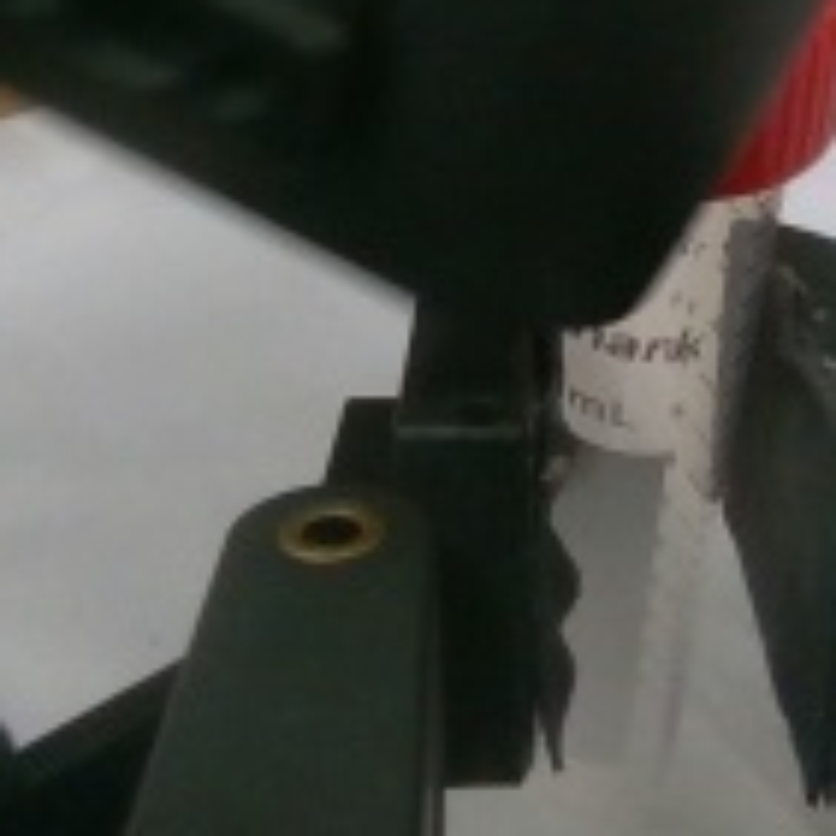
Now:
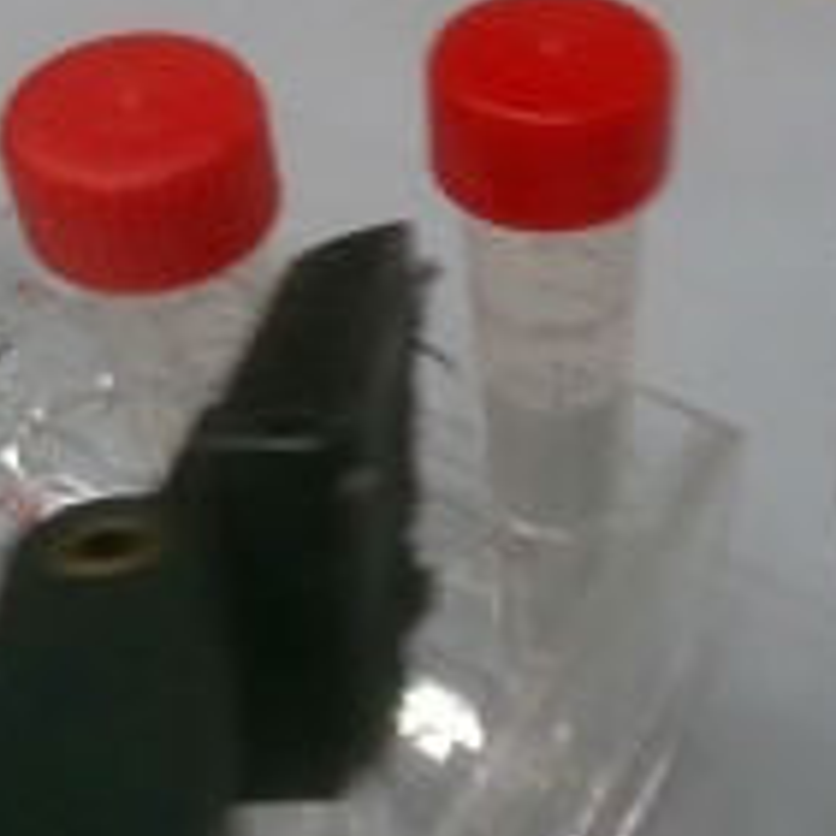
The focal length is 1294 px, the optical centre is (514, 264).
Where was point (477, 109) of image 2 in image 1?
moved
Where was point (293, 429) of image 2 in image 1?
on the gripper
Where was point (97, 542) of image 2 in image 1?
on the gripper
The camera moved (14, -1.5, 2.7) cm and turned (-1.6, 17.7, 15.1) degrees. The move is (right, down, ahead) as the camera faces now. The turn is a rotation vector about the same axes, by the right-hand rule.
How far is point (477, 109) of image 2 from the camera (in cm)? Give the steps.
In image 1: it moved, so can't triangulate
Estimated depth ≈ 10.0 cm
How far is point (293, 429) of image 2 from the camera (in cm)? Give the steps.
In image 1: it moves with the camera, so can't triangulate
Estimated depth ≈ 7.1 cm
